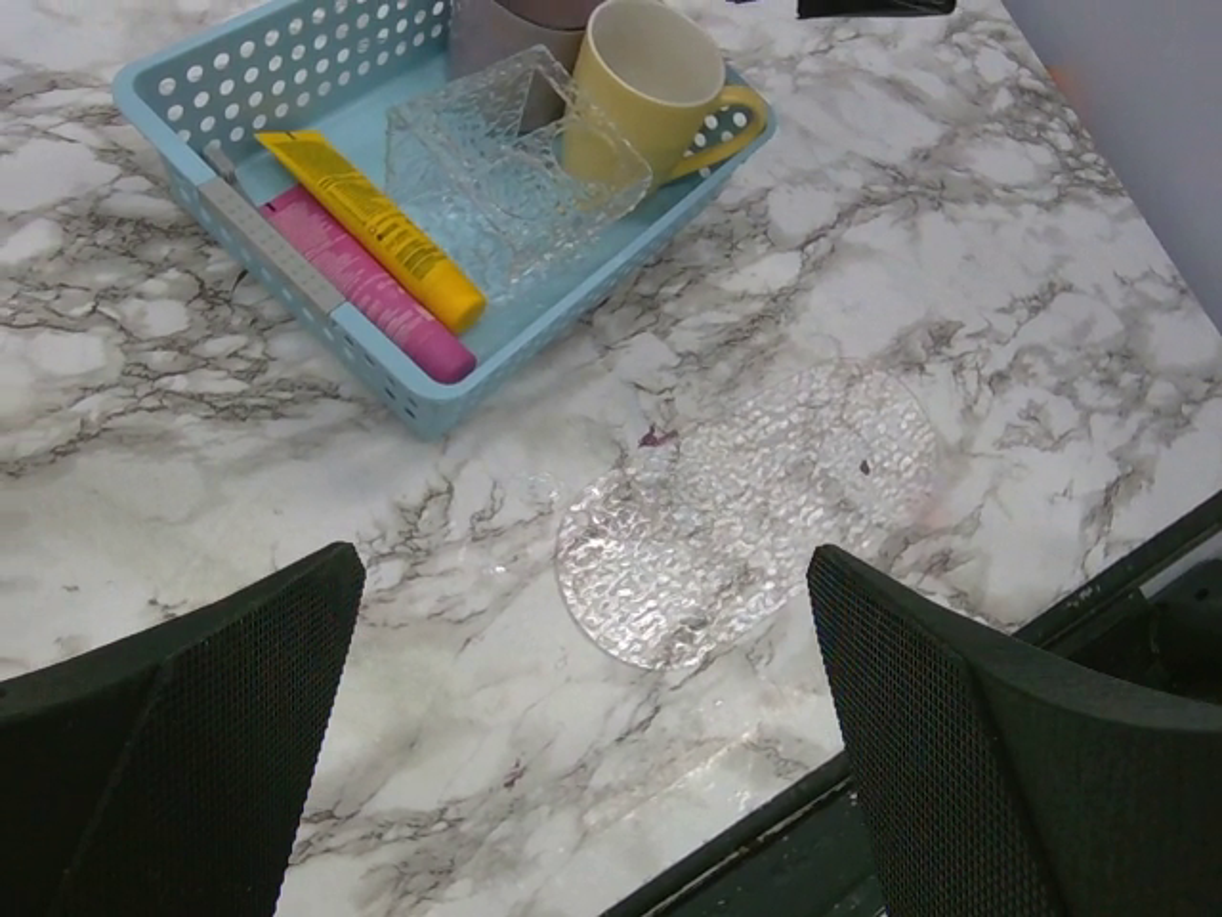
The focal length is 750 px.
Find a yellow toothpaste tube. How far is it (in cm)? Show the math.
Location: (409, 256)
Opposite edges: (285, 132), (474, 321)
Apparent size = sqrt((474 - 285)^2 + (321 - 132)^2) = 267 px
True size ≈ 15.3 cm
Depth = focal length * true size / apparent size = 750 * 15.3 / 267 = 43.0 cm
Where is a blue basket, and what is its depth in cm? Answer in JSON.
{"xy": [329, 65], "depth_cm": 41.7}
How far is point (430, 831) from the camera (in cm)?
34.4
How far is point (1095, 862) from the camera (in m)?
0.063
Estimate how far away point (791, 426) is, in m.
0.486
